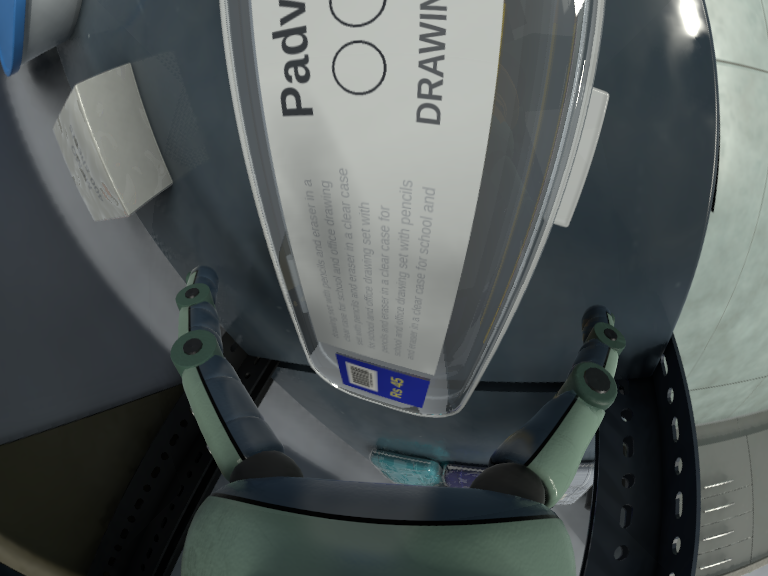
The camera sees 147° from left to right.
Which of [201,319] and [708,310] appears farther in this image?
[708,310]

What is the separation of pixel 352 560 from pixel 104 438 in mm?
333

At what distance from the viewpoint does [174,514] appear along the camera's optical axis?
0.557 ft

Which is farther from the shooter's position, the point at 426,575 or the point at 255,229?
the point at 255,229

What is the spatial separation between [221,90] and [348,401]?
0.958 feet

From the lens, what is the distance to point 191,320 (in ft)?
0.20

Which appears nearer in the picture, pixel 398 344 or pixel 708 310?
pixel 398 344

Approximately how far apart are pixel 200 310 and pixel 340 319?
6.7 centimetres

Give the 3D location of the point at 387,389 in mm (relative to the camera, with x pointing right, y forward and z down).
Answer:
(2, 160, 56)

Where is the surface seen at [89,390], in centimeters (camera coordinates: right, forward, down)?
(-28.0, 17.3, 9.8)

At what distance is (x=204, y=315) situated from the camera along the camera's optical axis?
0.212 feet

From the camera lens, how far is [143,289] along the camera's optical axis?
240mm

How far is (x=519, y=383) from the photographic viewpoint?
19.2 centimetres

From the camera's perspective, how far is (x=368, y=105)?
0.06 meters

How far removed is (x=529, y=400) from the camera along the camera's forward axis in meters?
0.19

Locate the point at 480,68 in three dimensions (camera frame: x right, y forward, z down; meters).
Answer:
(0.020, 0.048, -0.045)

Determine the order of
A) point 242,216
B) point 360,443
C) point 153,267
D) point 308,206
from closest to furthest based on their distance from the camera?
point 308,206 → point 242,216 → point 153,267 → point 360,443

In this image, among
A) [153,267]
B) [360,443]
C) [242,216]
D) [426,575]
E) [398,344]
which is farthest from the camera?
[360,443]

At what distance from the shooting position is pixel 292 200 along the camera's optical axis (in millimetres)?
89

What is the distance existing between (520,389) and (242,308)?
9.03 inches

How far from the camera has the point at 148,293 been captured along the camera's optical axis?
0.804 feet

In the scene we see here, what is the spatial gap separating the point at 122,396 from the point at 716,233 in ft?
3.67

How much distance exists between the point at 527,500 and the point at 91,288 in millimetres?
338
